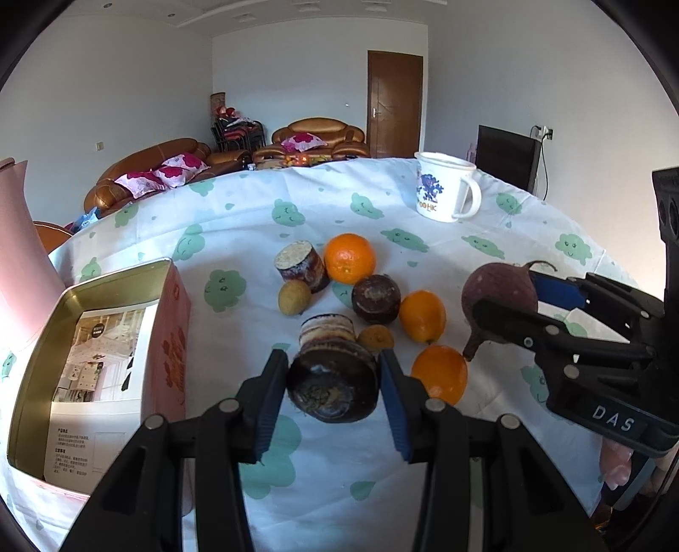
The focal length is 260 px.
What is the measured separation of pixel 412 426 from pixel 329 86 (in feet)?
14.447

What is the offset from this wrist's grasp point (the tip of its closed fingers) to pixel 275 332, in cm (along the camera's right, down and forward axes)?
(-4.4, -0.3, 6.5)

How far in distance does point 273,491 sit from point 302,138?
361.0cm

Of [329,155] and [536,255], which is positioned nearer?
[536,255]

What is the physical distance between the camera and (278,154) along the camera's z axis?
2.953 m

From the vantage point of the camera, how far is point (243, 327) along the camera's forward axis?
19.9 centimetres

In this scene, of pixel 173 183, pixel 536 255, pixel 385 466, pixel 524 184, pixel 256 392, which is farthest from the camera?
pixel 173 183

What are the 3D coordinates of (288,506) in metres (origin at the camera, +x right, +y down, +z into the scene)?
(-0.022, 0.110, 0.097)

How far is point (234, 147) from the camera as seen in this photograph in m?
3.262

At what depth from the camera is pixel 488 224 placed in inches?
14.18

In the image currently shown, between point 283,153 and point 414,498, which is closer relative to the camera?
point 414,498

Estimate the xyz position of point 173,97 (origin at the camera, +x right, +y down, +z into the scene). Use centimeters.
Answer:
(-217.2, -263.8, 228.9)

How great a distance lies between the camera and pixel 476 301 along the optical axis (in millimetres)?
130

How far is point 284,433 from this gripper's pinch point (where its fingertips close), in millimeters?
55

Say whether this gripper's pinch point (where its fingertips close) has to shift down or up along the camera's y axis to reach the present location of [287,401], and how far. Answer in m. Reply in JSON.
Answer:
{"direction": "down", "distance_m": 0.034}

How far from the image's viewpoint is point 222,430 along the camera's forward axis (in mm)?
63

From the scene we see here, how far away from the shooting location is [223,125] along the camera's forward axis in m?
3.088

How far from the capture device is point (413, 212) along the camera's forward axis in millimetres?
392

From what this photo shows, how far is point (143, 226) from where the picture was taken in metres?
0.294

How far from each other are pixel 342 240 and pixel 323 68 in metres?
4.321

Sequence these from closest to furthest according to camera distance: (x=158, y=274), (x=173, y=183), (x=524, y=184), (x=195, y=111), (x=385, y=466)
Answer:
(x=385, y=466), (x=158, y=274), (x=524, y=184), (x=173, y=183), (x=195, y=111)

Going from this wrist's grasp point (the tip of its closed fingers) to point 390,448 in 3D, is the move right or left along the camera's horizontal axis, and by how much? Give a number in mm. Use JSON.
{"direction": "right", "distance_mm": 33}

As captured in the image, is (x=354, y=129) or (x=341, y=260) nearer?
(x=341, y=260)

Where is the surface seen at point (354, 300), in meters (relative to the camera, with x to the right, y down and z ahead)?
(0.017, 0.008, 0.198)

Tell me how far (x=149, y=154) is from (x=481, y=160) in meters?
3.216

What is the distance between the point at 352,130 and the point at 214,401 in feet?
12.686

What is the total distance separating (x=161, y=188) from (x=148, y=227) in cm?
213.4
